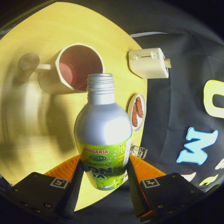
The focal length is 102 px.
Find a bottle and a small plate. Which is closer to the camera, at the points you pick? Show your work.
Bottle: pixel (103, 133), depth ~ 8.5 cm
Small plate: pixel (137, 112), depth ~ 49.1 cm
Depths: 8.5 < 49.1
Closer: bottle
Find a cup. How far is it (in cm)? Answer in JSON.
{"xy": [73, 68], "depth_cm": 21.6}
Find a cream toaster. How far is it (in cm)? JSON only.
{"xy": [149, 62], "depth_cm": 34.8}
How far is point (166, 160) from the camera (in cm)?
62.4
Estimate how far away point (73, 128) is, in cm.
27.0
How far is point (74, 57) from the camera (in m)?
0.17
